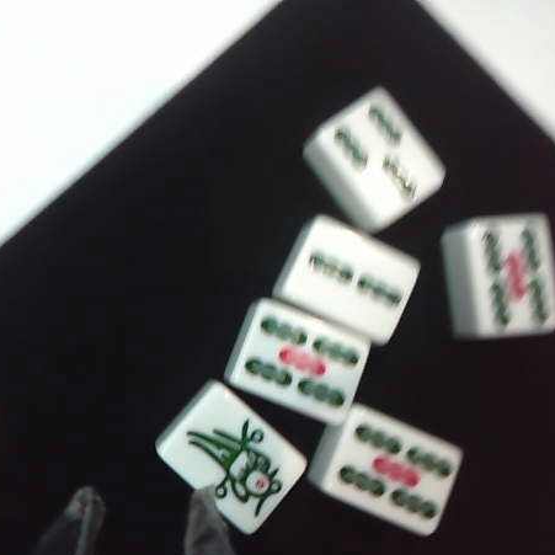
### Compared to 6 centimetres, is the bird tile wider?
no

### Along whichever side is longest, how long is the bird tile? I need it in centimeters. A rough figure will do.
About 5 centimetres.

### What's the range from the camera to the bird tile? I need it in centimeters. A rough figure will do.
Close to 19 centimetres.

